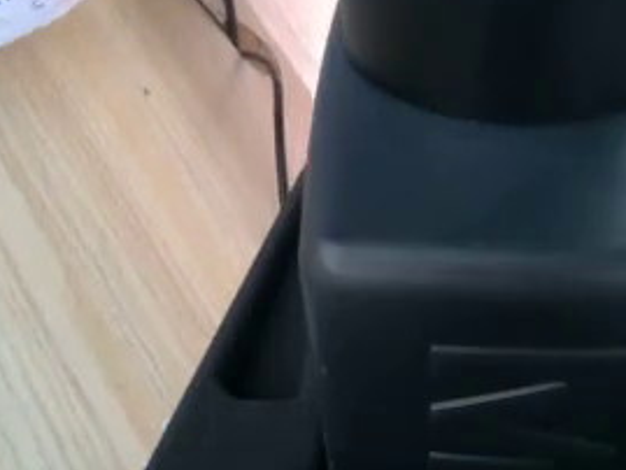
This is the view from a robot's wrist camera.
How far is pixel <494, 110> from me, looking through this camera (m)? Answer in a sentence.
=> The camera sees pixel <494, 110> at a depth of 0.065 m.
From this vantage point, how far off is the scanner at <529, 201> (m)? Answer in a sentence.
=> The scanner at <529, 201> is at a depth of 0.060 m.
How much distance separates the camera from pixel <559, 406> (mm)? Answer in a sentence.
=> The camera sees pixel <559, 406> at a depth of 64 mm.
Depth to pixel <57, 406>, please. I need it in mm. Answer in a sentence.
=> In camera coordinates, pixel <57, 406> has a depth of 197 mm.
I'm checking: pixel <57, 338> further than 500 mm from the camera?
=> No
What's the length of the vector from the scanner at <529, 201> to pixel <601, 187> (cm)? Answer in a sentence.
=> Measured in 3D, the distance from the scanner at <529, 201> to pixel <601, 187> is 0.6 cm.
